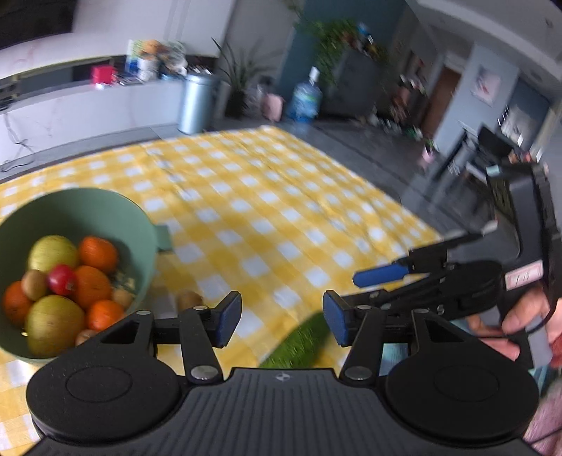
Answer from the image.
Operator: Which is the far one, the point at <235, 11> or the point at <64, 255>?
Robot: the point at <235, 11>
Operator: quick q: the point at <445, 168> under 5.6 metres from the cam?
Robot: yep
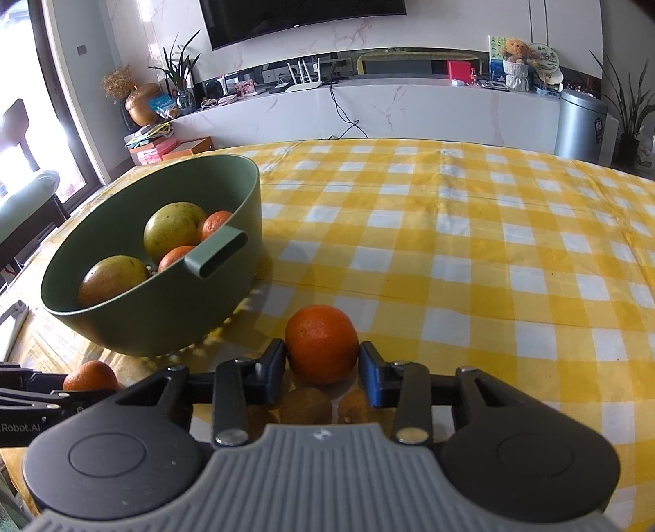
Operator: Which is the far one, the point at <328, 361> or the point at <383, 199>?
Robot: the point at <383, 199>
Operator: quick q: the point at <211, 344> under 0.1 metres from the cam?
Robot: nope
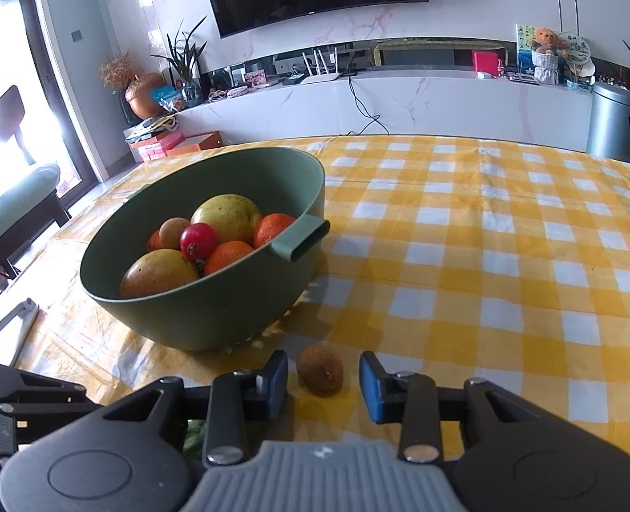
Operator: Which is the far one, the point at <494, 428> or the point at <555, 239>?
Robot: the point at <555, 239>
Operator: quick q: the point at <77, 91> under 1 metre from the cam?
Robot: nope
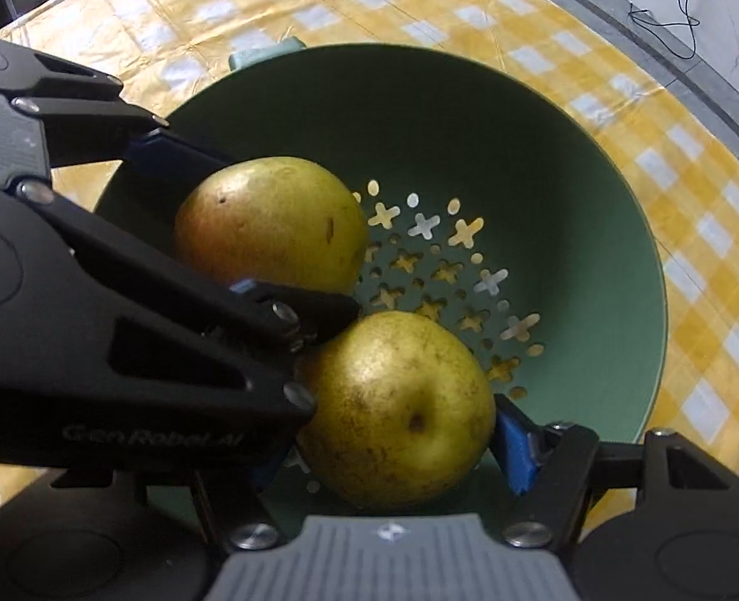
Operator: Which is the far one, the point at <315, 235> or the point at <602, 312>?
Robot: the point at <602, 312>
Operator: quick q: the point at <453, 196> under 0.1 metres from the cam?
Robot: nope
